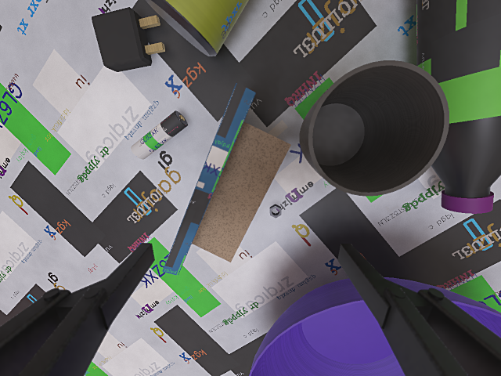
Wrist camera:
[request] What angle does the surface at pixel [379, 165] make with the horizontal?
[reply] Roughly 87°
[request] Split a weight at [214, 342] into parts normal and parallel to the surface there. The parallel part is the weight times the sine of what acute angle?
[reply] Roughly 0°
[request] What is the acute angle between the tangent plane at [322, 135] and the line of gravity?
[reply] Roughly 90°
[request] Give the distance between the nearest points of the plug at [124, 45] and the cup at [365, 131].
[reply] Roughly 150 mm
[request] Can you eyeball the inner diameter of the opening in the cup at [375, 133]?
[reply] Roughly 69 mm
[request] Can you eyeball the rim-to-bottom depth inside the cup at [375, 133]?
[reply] Roughly 85 mm
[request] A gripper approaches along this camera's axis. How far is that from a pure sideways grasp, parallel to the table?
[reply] Roughly 74°
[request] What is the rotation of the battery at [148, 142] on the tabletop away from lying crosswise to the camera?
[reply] Roughly 33°
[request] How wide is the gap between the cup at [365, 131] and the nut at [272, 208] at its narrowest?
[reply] Roughly 59 mm
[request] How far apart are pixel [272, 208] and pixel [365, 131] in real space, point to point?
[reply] Roughly 120 mm
